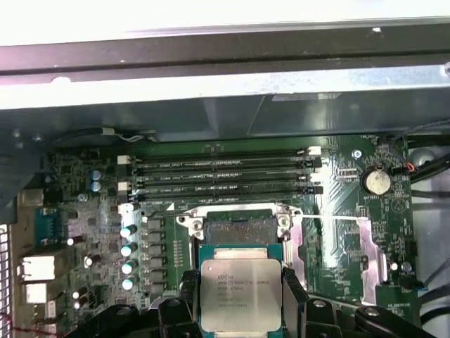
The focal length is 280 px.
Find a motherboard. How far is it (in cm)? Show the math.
Pixel: (129, 214)
Endpoints: (34, 238), (413, 228)
Apparent size = √((413 - 34)² + (238 - 228)²) = 379 px
True size ≈ 30.5 cm
Distance = focal length · true size / apparent size = 280 · 30.5 / 379 = 22.5 cm
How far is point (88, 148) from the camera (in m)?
0.229
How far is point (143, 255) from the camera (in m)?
0.227
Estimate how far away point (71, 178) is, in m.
0.231
